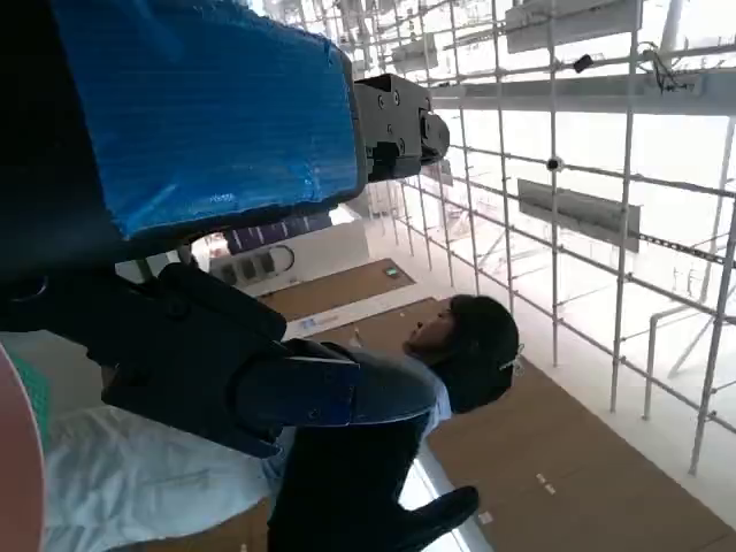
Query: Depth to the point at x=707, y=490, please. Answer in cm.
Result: 233.5 cm
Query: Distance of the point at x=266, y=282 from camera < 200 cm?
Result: no
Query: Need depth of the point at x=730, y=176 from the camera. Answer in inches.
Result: 89.3 in
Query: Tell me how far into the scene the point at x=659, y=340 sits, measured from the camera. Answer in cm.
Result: 286.8 cm
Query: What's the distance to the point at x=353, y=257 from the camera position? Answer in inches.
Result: 196.2 in
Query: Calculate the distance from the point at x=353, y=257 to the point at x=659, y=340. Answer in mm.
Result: 2996 mm
